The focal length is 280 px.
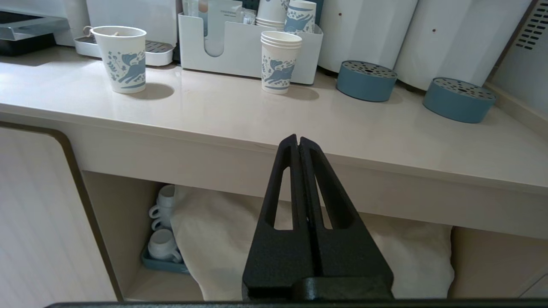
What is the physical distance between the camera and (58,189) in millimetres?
451

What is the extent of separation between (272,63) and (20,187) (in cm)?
46.5

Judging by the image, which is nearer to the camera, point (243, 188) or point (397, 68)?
point (243, 188)

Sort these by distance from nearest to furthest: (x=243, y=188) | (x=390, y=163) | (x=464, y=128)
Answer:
(x=390, y=163), (x=243, y=188), (x=464, y=128)

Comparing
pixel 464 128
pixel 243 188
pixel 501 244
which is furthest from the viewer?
pixel 501 244

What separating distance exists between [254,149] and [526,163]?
16.46 inches

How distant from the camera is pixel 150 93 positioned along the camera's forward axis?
1.509 ft

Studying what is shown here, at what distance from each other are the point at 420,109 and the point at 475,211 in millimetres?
231

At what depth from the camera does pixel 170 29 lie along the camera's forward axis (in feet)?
1.98

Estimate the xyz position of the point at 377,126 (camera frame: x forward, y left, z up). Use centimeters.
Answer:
(47.1, -17.2, 4.9)

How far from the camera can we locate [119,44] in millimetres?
399

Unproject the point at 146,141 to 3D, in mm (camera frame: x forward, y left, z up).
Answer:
(393, 180, 20)

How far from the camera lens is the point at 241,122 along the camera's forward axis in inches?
16.44

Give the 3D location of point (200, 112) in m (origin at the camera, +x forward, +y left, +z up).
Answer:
(0.427, 0.113, 0.066)

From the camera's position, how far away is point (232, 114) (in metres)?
0.44

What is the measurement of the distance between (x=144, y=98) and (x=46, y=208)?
0.26 m

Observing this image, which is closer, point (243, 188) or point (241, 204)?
point (243, 188)

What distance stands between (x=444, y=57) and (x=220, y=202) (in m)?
0.59

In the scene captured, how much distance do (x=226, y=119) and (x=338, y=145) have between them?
0.549 ft

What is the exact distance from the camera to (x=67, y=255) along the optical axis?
21.63 inches

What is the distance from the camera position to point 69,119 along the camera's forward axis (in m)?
0.38

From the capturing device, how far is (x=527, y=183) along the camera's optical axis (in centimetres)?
38.1
